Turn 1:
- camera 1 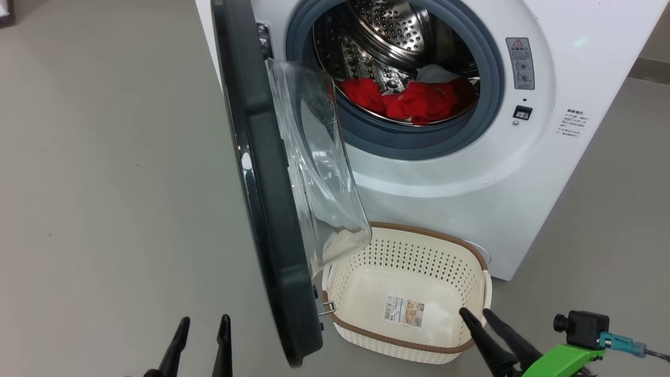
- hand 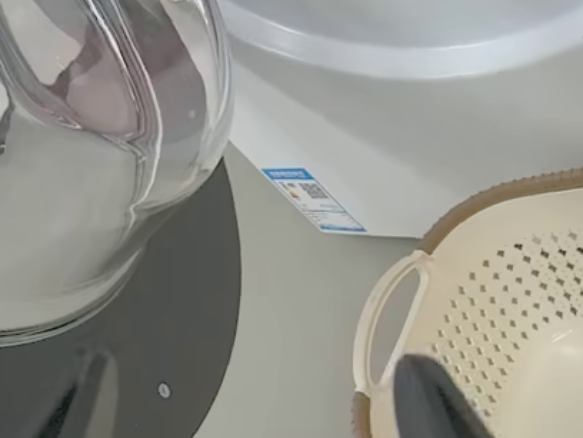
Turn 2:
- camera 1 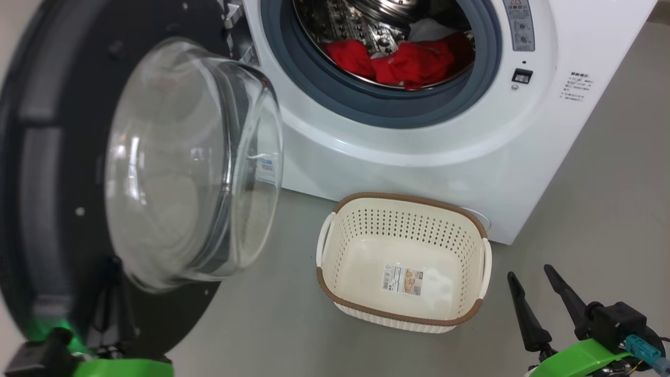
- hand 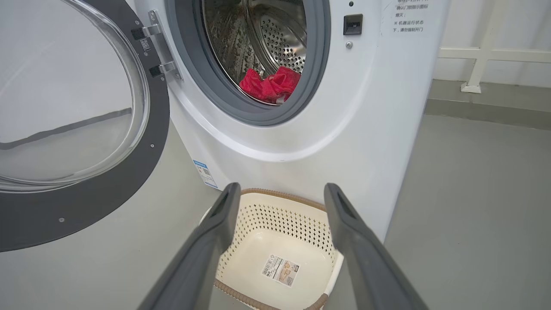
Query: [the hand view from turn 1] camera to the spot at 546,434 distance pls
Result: approximately 0.520 m
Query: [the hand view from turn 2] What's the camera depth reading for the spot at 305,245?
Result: approximately 0.523 m
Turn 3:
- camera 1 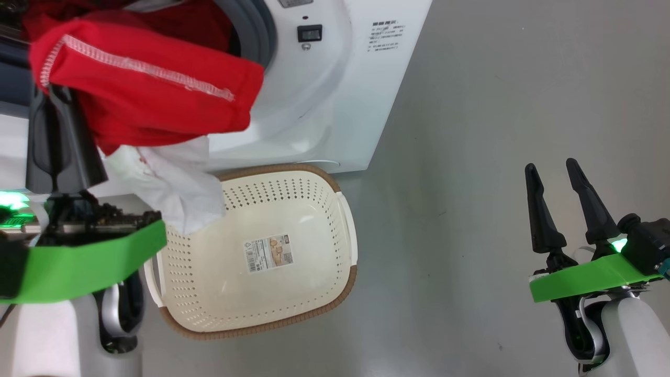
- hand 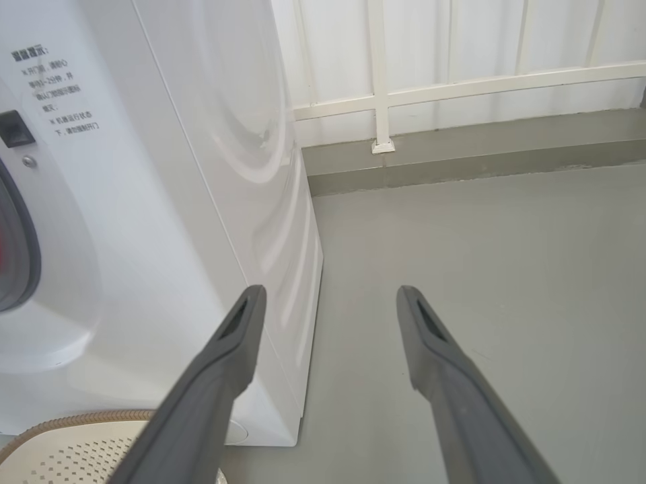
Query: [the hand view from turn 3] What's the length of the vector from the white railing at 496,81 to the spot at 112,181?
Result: approximately 1.041 m
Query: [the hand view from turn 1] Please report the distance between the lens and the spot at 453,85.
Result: approximately 0.480 m
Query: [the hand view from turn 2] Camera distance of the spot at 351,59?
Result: approximately 0.282 m
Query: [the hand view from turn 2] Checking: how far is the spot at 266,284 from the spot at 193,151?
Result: approximately 0.431 m
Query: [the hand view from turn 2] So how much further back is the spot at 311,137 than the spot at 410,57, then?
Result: approximately 0.165 m
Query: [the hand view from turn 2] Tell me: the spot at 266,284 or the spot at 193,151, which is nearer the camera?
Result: the spot at 266,284
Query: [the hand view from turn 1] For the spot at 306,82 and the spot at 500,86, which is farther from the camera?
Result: the spot at 306,82
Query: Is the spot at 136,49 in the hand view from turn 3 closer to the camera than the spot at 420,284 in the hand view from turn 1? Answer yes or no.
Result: yes
